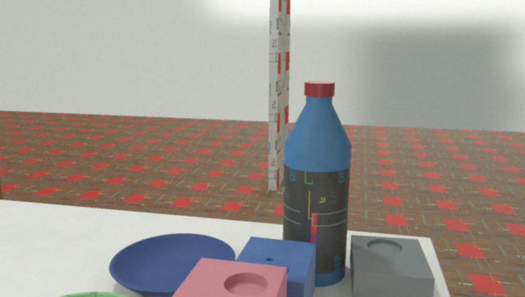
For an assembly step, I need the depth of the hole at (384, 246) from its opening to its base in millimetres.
about 5mm

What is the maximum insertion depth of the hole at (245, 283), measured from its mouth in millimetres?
about 8mm

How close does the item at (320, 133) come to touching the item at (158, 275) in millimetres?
about 51mm

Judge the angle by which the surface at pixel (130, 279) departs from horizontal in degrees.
about 31°

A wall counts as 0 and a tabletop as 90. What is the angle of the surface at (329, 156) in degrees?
about 0°

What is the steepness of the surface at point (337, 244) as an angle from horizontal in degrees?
about 90°

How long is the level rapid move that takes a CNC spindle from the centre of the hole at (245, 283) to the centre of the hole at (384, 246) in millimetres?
about 203mm

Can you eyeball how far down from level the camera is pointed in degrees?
about 13°

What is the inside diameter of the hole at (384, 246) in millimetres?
about 37mm

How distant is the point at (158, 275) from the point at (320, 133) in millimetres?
about 224mm

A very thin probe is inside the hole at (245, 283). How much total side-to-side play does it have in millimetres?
about 32mm

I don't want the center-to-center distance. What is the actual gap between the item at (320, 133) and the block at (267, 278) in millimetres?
about 92mm

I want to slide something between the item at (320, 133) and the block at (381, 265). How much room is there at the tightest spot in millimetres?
about 6mm

